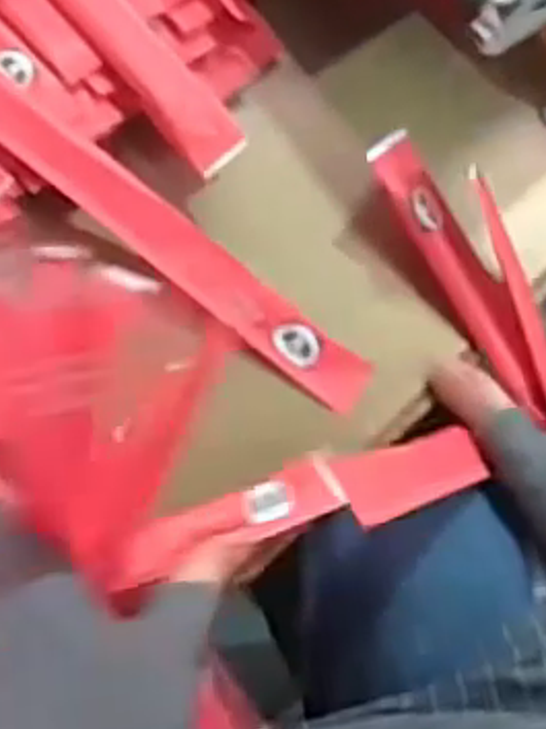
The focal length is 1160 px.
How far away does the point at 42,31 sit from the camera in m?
0.478

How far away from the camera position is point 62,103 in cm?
47.3

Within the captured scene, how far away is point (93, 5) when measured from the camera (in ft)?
1.579

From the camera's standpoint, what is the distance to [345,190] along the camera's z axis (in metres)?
0.517

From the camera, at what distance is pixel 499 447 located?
48.5cm

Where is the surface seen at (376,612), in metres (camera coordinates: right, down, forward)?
(0.042, 0.101, 0.503)

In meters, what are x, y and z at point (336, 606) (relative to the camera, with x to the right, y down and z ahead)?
(0.027, 0.100, 0.512)

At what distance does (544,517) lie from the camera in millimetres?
478

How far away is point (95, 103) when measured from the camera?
0.478m

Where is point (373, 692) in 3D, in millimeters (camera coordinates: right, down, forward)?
(42, 134, 509)

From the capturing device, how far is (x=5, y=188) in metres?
0.468

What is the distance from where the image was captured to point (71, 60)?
47.7cm
